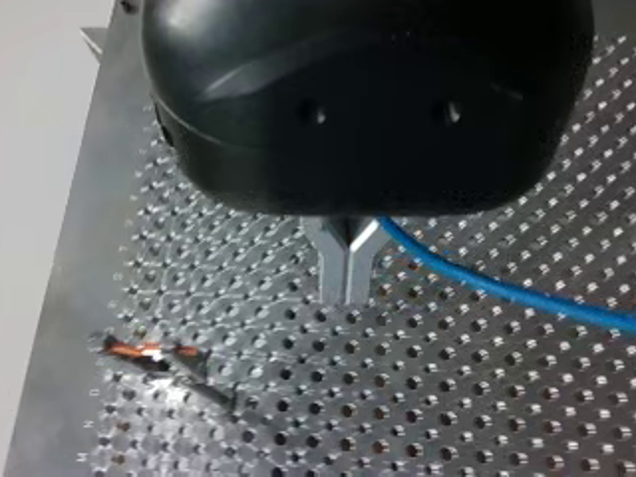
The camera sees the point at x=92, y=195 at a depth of 0.443 m.
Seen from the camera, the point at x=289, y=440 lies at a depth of 0.369 m.
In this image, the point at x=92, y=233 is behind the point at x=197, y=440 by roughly 0.060 m.
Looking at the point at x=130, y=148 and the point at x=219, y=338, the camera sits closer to the point at x=219, y=338.
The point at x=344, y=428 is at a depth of 0.369 m.
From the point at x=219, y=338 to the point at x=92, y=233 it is 0.125 m.
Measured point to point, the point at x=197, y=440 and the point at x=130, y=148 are 0.223 m apart.
